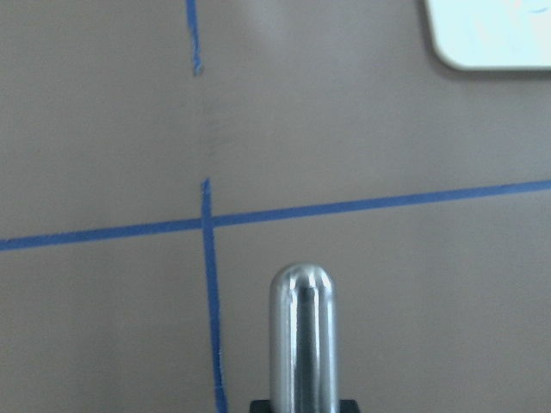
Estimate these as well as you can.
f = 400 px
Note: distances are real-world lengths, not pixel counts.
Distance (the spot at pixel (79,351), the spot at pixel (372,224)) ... 25.7 cm
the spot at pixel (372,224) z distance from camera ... 35.4 cm
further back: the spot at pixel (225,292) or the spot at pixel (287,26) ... the spot at pixel (287,26)
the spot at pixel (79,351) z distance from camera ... 30.2 cm
